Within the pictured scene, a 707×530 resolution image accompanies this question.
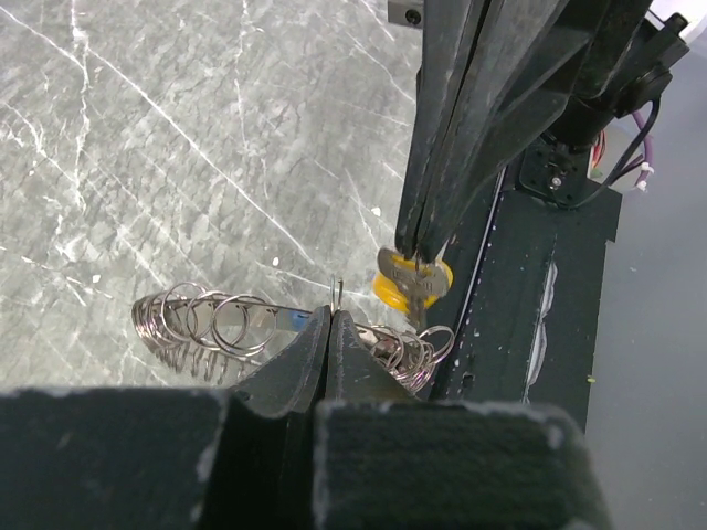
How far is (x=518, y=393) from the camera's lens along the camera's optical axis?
0.352 m

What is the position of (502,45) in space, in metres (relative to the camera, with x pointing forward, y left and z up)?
(0.093, -0.033, 0.048)

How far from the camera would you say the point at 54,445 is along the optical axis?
0.031 metres

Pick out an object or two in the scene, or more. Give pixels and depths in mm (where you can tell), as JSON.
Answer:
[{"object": "yellow-headed key", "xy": [409, 277], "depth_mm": 138}, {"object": "keyring", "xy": [199, 326]}]

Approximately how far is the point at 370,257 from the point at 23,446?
358 millimetres

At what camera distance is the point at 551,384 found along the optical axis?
35.8cm

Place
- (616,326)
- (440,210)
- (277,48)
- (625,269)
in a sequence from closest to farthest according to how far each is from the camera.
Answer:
(440,210) → (616,326) → (625,269) → (277,48)

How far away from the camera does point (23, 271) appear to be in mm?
337

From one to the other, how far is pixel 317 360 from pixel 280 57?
1.498 ft

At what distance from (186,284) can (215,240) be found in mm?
47

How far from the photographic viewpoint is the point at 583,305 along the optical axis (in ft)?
1.293

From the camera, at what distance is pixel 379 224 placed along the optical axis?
0.403 meters

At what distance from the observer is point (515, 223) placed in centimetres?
42.3

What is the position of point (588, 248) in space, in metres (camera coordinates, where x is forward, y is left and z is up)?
(0.421, -0.231, 0.018)

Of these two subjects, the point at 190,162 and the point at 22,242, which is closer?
the point at 22,242

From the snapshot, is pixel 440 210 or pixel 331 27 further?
pixel 331 27

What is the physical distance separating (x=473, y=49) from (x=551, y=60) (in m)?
0.032

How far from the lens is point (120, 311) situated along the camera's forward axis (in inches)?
13.18
